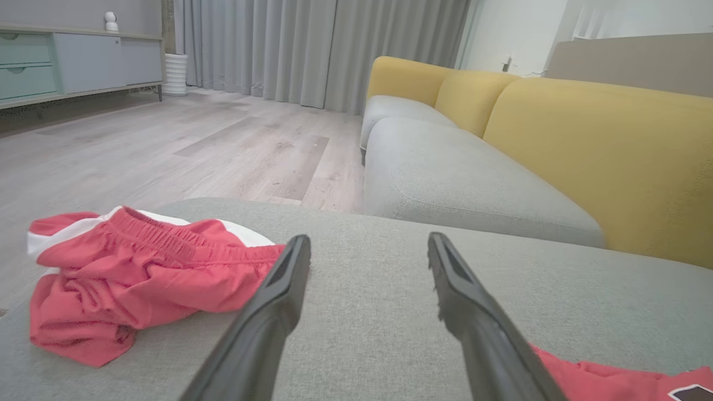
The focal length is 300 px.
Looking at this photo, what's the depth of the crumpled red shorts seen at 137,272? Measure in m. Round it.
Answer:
About 0.22 m
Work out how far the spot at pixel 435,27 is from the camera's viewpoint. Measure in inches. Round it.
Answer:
About 135 in
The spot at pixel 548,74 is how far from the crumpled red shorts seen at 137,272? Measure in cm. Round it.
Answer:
About 207 cm
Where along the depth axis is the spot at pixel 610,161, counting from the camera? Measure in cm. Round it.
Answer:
About 79 cm
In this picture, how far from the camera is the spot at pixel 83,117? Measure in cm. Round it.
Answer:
About 192 cm
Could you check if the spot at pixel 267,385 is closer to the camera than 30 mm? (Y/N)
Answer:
N
